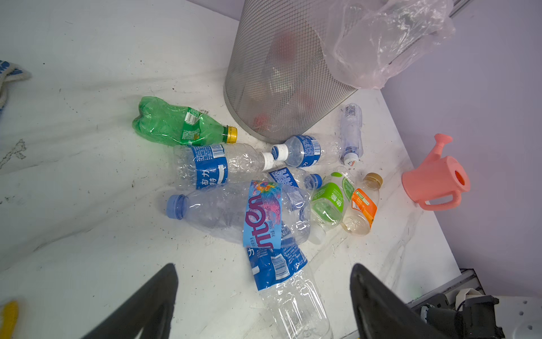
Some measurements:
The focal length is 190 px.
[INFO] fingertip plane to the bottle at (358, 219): 0.238 m
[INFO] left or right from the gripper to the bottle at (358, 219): right
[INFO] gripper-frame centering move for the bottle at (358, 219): right 0.192 m; down 0.176 m
